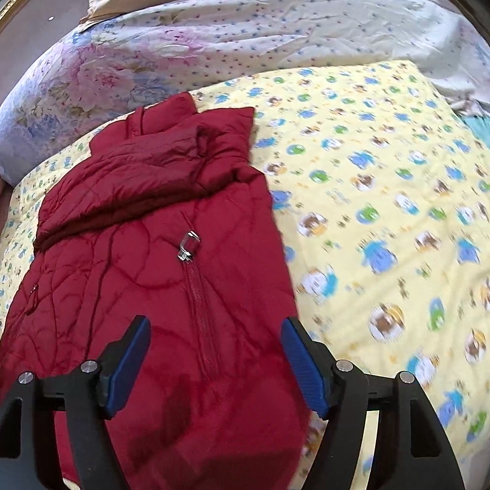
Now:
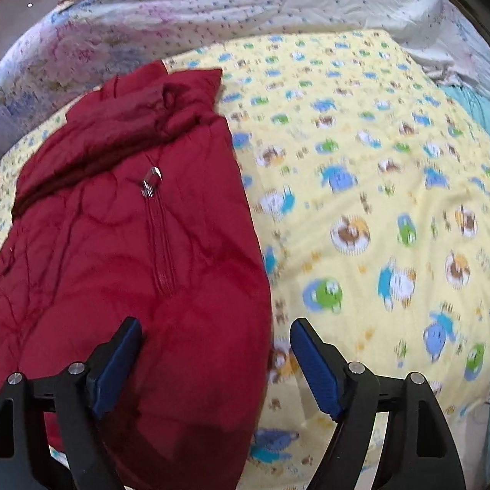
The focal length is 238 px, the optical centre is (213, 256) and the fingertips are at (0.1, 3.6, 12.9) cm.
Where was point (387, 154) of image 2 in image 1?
[424, 224]
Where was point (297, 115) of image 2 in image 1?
[336, 172]
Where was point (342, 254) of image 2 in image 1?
[377, 343]
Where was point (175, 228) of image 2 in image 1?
[218, 307]
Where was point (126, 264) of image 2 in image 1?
[167, 339]
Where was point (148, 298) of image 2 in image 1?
[194, 384]
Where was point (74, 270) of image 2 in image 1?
[109, 331]
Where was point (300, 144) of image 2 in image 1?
[340, 210]
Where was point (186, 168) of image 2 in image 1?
[227, 235]
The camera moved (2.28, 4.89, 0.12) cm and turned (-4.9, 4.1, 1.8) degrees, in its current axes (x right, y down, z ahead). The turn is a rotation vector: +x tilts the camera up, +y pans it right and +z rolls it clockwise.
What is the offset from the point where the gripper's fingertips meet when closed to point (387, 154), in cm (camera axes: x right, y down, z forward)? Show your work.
Same point in image 1: (424, 224)
Lens distortion: too large to triangulate
Depth ≈ 17.2 cm
Right of the camera ≈ 17.4 cm
Down from the camera ≈ -10.2 cm
Offset = (right, down, depth) − fingertips = (17.4, -10.2, 17.2) − (0.1, 3.6, 12.9) = (17.3, -13.8, 4.3) cm
Between the fingers? no
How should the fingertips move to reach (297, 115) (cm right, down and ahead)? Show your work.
Same point in image 1: (336, 172)
Lens distortion: too large to triangulate
Depth ≈ 24.6 cm
Right of the camera ≈ 10.6 cm
Down from the camera ≈ -17.8 cm
Offset = (right, down, depth) − fingertips = (10.6, -17.8, 24.6) − (0.1, 3.6, 12.9) = (10.5, -21.4, 11.7) cm
Between the fingers? no
